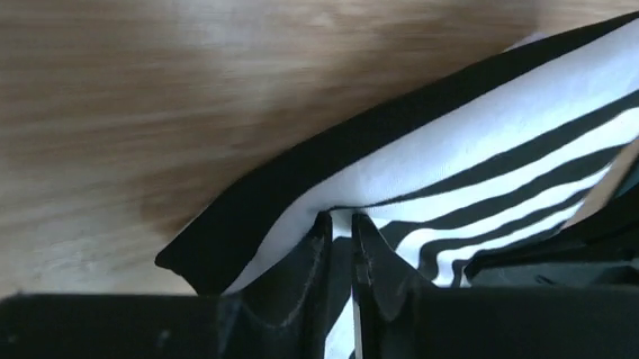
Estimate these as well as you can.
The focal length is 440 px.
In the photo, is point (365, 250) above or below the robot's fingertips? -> In the photo, point (365, 250) is below the robot's fingertips.
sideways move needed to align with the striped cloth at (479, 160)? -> The lateral move that lines the hand up with the striped cloth at (479, 160) is 4.3 cm to the right.
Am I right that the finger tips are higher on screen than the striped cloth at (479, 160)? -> No.
